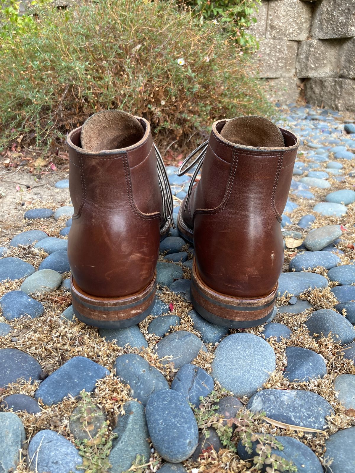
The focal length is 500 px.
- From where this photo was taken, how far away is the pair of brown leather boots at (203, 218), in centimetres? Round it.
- 45 cm from the camera.
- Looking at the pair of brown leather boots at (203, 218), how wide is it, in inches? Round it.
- About 7 in, judging by the image.
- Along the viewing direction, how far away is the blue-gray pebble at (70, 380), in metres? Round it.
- It's 0.40 m away.
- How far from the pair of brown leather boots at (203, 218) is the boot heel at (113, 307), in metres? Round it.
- Somewhere around 0.11 m.
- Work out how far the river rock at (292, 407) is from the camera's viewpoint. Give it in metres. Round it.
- 0.38 m from the camera.
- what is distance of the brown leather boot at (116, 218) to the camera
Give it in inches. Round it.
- About 16 in.
